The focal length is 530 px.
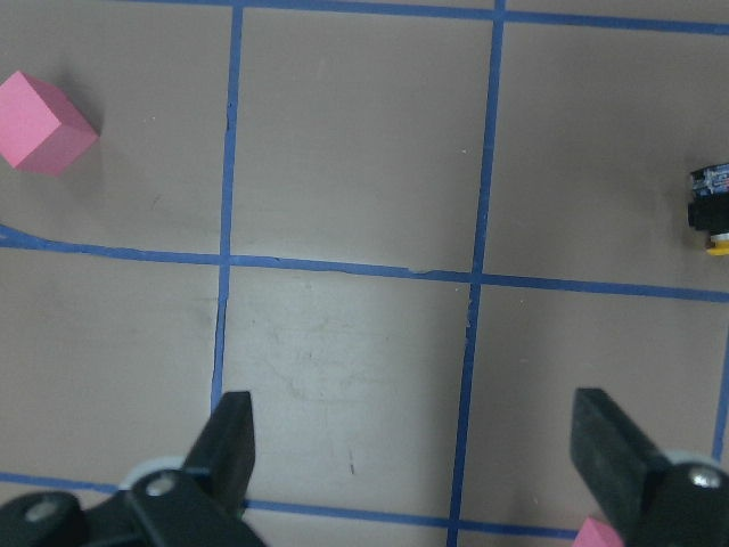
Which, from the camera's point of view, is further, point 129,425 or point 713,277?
point 129,425

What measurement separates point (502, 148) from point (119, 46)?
370mm

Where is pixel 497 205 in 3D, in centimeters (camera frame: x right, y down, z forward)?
(11.4, -6.1, 49.2)

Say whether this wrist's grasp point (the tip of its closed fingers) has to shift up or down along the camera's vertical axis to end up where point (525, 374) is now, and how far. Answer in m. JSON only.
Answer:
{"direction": "down", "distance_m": 0.058}

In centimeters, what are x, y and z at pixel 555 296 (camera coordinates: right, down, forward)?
(16.9, 2.4, 49.5)

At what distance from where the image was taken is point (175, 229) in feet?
1.664

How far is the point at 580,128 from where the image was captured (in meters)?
0.483

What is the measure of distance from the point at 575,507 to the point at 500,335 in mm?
182

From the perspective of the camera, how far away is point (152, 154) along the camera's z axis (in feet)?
1.650

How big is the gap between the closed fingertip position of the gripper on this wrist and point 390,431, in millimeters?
371

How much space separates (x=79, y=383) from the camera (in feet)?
1.715

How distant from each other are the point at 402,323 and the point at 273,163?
192mm

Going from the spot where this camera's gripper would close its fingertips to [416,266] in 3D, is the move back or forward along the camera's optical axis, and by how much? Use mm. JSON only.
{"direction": "forward", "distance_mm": 340}

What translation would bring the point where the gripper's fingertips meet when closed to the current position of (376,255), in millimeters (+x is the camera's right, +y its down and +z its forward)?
(-9, -53, 341)

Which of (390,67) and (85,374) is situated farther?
(85,374)

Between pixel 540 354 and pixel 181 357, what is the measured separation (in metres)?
0.343

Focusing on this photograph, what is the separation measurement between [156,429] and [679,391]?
0.501 metres

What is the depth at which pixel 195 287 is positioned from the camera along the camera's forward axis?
0.511 m

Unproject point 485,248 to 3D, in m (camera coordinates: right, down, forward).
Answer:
(0.104, -0.021, 0.495)

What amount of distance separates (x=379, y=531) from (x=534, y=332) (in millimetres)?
246

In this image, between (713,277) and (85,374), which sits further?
(85,374)

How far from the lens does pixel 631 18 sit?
474 mm

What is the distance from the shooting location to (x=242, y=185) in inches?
19.73

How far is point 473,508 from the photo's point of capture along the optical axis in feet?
1.685

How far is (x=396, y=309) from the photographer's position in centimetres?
50.3
